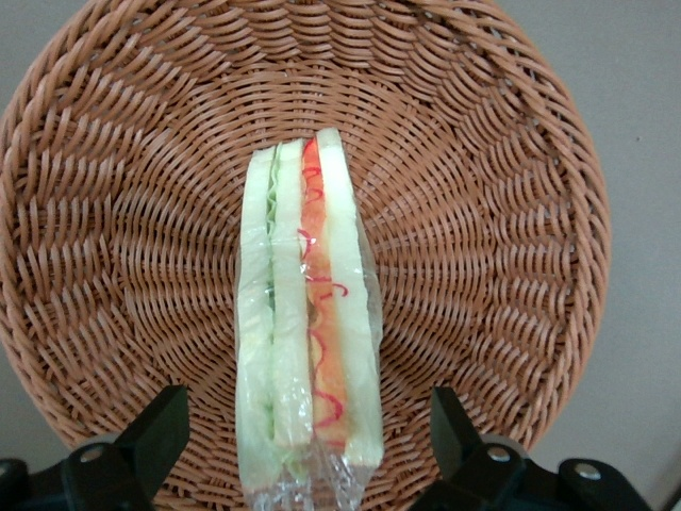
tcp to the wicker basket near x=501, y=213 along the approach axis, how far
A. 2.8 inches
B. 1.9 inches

A. 2.8 inches

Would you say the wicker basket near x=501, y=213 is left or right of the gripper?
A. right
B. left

A. right

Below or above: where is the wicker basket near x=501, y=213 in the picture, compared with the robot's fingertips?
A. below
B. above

B. above

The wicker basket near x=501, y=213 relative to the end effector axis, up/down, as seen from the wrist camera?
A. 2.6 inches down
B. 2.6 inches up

B. 2.6 inches up

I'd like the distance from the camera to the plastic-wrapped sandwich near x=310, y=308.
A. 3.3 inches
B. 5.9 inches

B. 5.9 inches

